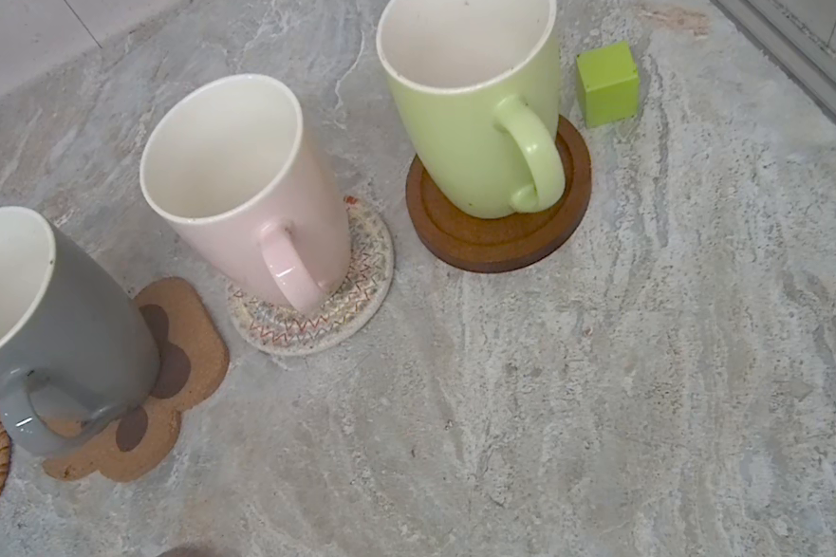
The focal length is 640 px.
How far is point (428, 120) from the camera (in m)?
0.30
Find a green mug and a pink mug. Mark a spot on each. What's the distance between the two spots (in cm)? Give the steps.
Green mug: at (466, 36), depth ≈ 32.8 cm
Pink mug: at (257, 158), depth ≈ 34.1 cm
Offset in the image plane ≈ 12.4 cm
Depth offset = 34.1 - 32.8 = 1.3 cm
Straight-line distance = √(offset in the image plane² + depth offset²) = √(12.4² + 1.3²) = 12.5 cm
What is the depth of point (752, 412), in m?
0.30
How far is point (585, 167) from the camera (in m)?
0.36
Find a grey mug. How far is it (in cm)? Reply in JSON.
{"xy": [43, 344], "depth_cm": 28.7}
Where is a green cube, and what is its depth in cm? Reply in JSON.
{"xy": [605, 67], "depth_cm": 36.2}
